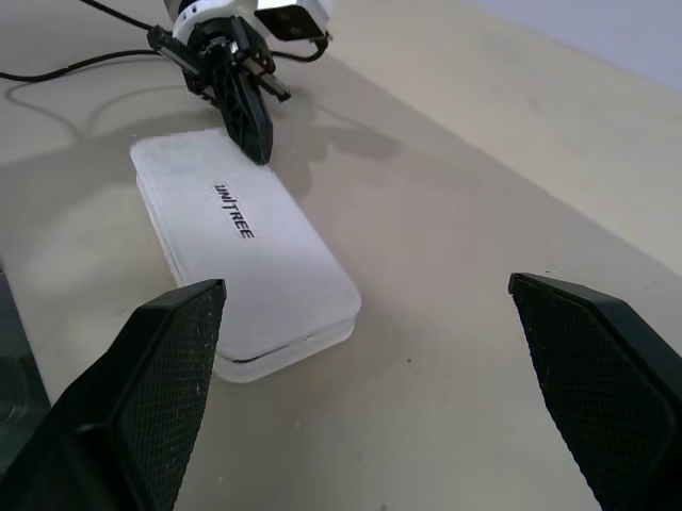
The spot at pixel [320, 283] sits 9 inches from the camera.
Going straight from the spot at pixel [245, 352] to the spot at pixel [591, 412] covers 6 inches.
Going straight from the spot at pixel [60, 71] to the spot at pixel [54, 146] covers 4 inches.
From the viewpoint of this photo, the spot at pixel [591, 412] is 3 inches away.
